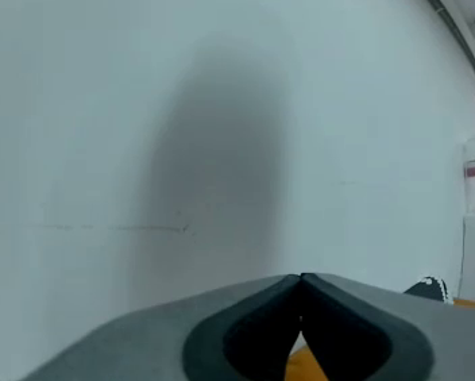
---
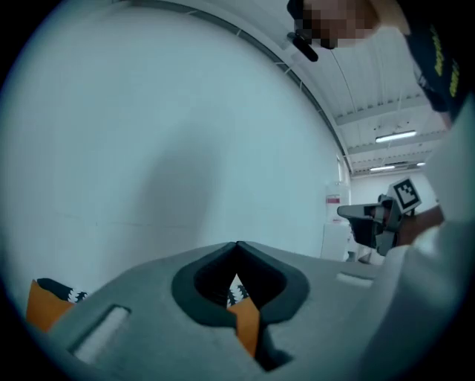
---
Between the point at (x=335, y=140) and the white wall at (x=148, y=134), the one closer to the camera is the white wall at (x=148, y=134).
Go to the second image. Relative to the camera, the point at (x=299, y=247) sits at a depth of 73.7 centimeters.
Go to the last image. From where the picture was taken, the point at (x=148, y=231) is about 28.0 centimeters away.
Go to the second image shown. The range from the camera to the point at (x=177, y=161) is 34.6 centimeters.
